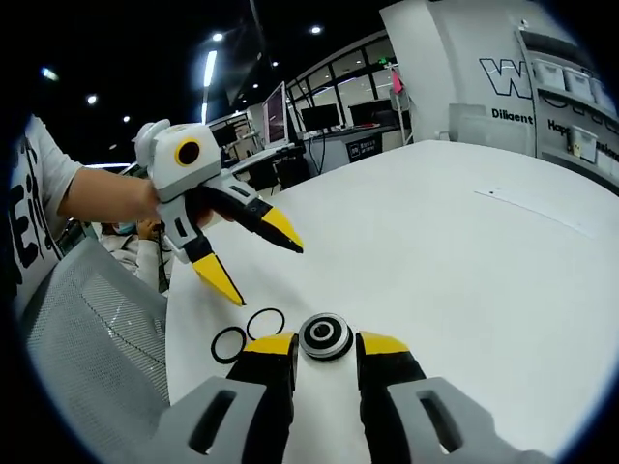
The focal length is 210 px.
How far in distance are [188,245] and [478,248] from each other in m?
0.31

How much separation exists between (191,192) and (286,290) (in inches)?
6.06

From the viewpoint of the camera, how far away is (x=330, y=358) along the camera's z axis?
144 mm

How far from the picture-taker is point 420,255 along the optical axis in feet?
0.72

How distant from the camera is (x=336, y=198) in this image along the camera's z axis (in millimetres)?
431

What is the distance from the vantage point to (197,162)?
16.5 centimetres

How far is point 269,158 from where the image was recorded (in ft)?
2.13

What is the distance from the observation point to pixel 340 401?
0.369 feet

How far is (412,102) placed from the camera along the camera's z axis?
186.3 centimetres

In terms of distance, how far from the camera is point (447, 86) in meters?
1.44

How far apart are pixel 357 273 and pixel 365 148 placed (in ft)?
6.81

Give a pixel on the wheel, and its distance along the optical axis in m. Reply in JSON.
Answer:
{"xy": [326, 334], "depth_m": 0.150}

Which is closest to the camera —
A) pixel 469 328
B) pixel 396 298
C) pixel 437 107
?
pixel 469 328

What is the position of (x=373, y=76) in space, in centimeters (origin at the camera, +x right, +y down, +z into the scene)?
(94.1, -276.1, 261.4)

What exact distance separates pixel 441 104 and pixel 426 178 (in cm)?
210.7

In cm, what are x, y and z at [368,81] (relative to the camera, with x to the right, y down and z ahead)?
(86.3, -274.5, 275.3)

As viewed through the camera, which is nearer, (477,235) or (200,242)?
(200,242)

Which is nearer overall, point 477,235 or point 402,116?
point 477,235
